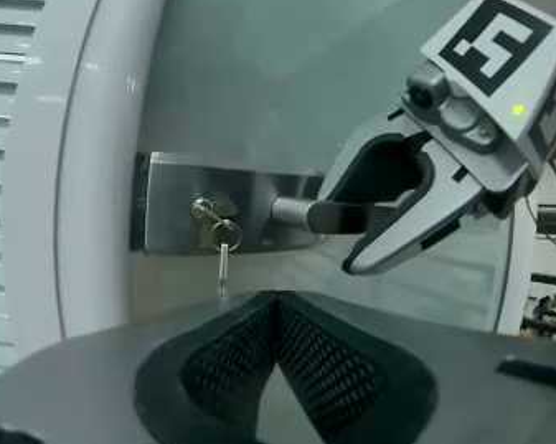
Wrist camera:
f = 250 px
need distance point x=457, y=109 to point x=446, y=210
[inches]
~2.6 inches

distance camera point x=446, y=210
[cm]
~13.9 centimetres

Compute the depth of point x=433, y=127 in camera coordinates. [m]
~0.149 metres

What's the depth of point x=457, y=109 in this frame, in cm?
~12.9 centimetres

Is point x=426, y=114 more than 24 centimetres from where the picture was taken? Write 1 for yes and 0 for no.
0

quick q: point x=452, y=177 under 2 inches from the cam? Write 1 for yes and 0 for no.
0

